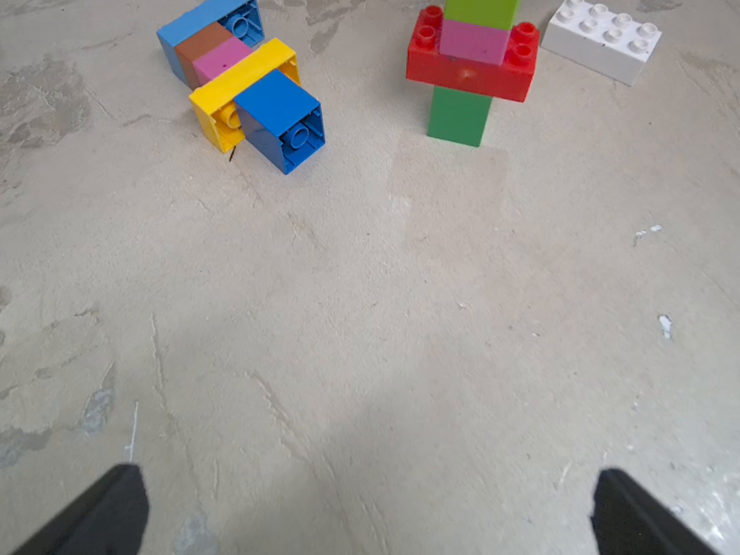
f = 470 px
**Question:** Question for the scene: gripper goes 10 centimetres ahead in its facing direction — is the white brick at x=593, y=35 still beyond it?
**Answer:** Yes

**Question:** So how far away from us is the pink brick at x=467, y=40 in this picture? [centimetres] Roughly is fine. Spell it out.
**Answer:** Twenty-one centimetres

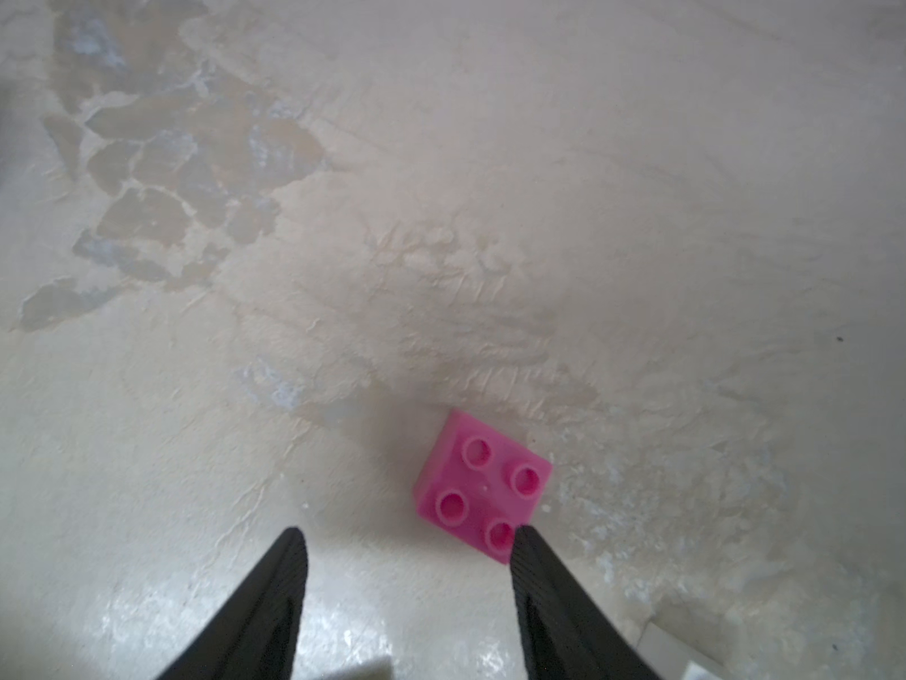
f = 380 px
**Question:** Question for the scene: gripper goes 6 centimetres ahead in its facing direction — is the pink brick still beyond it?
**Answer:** No

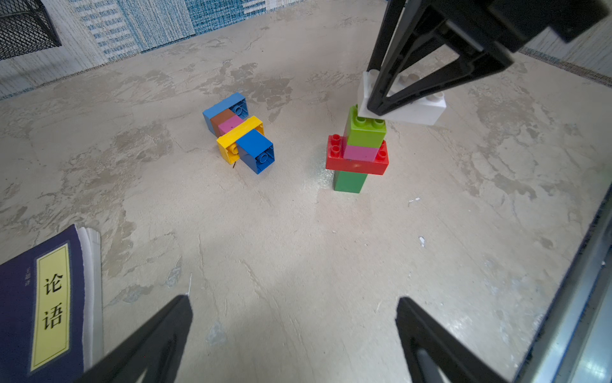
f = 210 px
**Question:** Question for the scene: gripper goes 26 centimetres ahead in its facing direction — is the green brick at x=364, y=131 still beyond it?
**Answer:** No

